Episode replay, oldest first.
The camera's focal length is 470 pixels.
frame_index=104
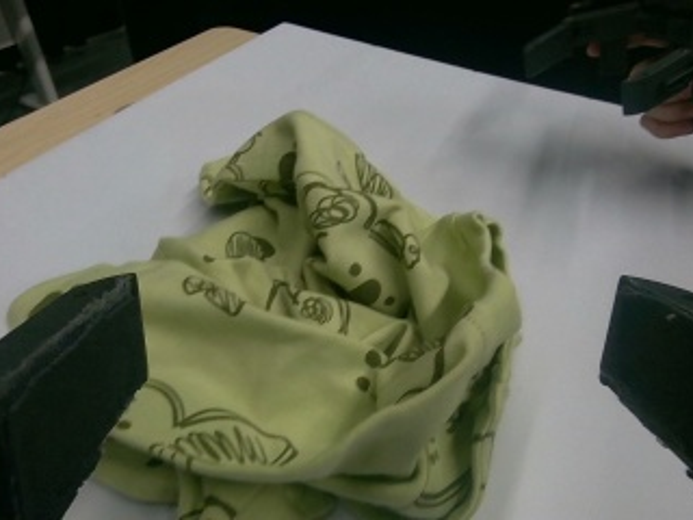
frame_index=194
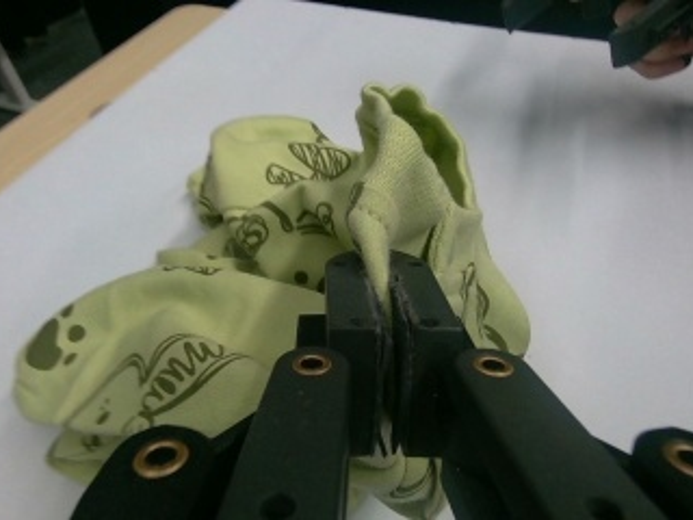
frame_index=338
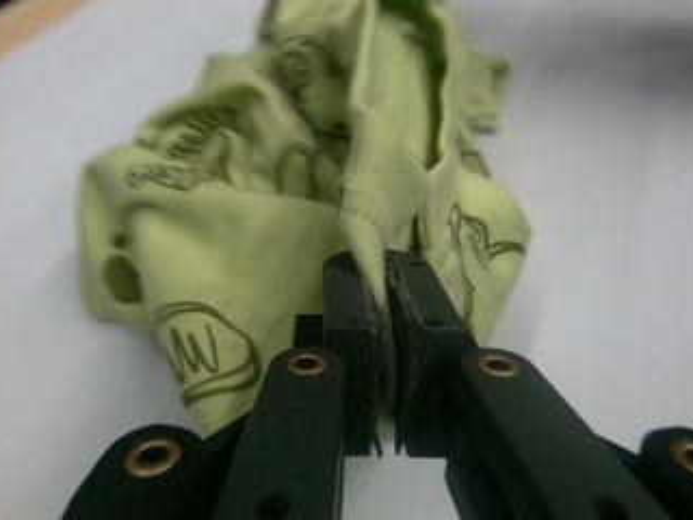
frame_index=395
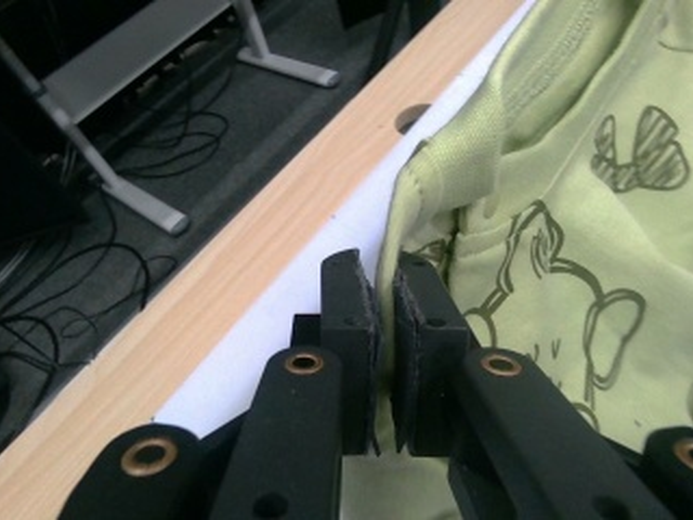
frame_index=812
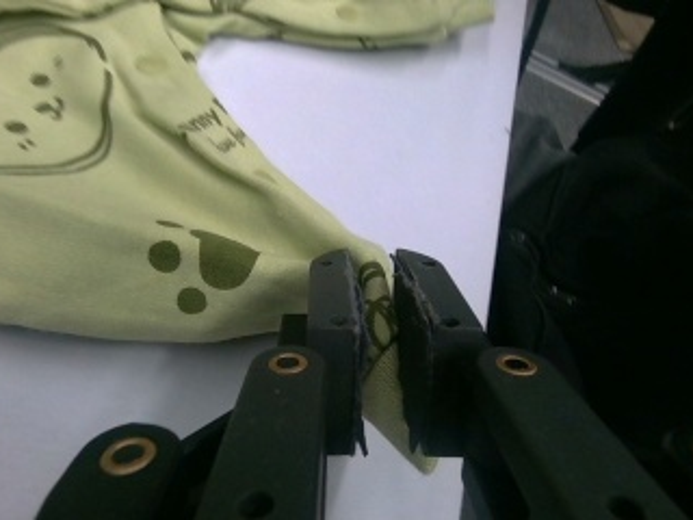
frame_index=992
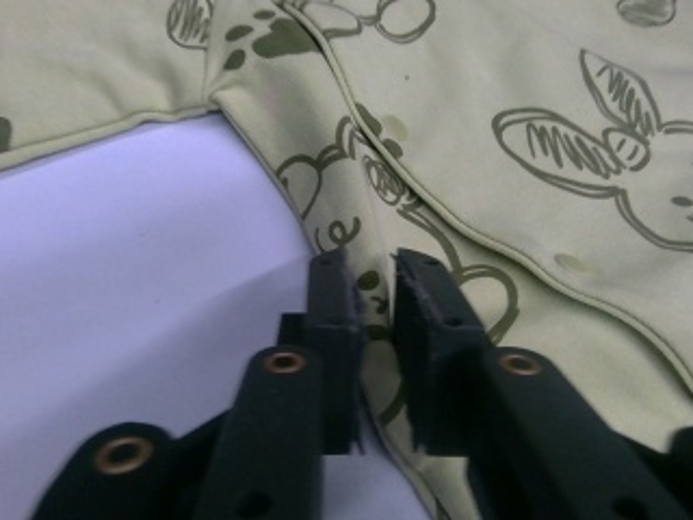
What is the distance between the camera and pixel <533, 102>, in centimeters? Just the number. 16.0
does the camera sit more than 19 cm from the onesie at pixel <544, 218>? No
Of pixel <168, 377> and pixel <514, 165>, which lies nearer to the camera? pixel <168, 377>
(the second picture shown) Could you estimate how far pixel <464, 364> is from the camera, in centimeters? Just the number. 7.3
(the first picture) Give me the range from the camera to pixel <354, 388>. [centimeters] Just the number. 18.8
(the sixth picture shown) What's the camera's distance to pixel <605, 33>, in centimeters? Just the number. 19.0
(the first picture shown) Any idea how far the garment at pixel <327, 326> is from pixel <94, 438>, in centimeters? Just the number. 13.5
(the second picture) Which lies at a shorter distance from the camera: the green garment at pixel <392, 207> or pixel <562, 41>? green garment at pixel <392, 207>
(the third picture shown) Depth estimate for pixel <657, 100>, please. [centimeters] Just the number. 30.5
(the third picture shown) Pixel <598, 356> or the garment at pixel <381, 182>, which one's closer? garment at pixel <381, 182>
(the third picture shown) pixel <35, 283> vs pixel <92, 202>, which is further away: pixel <35, 283>
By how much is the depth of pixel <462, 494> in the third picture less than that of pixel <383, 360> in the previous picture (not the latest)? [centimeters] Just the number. 2.7
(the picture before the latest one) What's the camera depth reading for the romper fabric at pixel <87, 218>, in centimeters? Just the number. 12.1
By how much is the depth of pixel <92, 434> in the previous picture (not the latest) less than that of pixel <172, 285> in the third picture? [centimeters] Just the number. 3.4
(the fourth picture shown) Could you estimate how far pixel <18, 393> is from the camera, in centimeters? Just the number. 116.7
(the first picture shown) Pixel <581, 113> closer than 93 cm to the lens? Yes
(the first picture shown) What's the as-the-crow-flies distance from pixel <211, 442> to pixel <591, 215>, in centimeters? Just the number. 31.9
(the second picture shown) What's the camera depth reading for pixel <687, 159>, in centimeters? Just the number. 36.1
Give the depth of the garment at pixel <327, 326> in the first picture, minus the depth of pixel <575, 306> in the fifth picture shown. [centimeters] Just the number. -7.3
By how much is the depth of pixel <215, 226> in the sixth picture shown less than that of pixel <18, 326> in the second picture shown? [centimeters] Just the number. 13.2
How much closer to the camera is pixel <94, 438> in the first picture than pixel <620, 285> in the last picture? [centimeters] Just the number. 5.7
